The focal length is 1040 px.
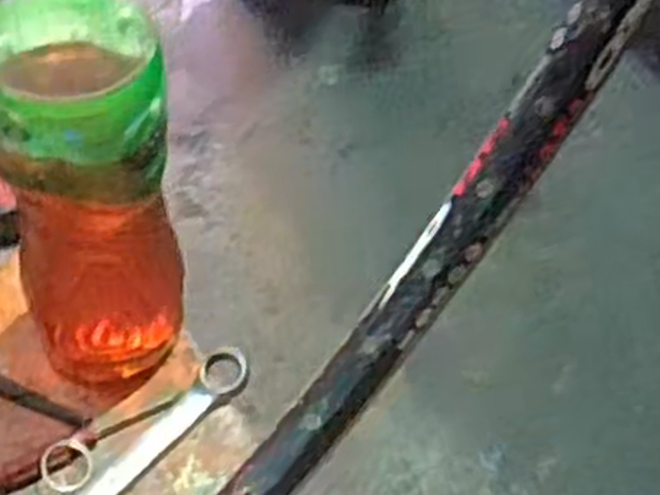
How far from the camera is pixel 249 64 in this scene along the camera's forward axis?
1441mm

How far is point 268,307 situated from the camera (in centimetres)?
117.0

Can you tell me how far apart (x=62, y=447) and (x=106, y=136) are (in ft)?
0.603

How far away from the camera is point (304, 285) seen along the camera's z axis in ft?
3.897

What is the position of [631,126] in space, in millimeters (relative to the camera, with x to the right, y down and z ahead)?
(385, -154, 1343)

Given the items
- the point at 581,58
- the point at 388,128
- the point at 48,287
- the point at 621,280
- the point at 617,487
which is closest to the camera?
the point at 581,58

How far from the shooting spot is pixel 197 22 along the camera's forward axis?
4.832 feet

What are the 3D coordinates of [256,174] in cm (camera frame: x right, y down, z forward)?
(-9.2, -9.1, 130.0)

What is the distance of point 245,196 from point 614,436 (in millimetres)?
511

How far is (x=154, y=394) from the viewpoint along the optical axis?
54.3 cm

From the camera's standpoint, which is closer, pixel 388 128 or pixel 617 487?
pixel 617 487

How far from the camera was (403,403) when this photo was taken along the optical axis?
111.9 cm

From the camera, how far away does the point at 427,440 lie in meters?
1.095

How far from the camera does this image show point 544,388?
1.124 m

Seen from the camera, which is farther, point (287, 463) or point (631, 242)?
point (631, 242)

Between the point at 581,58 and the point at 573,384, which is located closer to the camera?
the point at 581,58

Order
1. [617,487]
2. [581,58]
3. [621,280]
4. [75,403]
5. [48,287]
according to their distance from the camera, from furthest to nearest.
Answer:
1. [621,280]
2. [617,487]
3. [75,403]
4. [48,287]
5. [581,58]

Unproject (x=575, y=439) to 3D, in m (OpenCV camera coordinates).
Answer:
(0.255, 0.199, 1.082)

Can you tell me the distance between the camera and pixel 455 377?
113.2cm

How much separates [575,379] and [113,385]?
2.320 feet

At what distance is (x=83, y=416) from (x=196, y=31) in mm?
1000

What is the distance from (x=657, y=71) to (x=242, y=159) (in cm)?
55.6

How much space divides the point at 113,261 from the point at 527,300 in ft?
2.542
